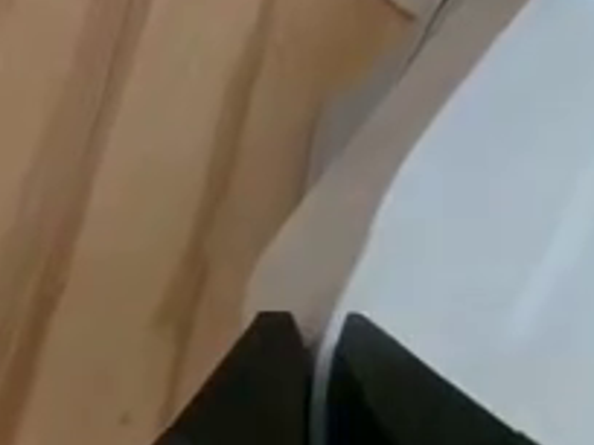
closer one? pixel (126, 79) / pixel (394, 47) pixel (126, 79)
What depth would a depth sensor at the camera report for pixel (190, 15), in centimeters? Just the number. 34.2
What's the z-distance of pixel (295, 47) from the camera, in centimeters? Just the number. 36.2
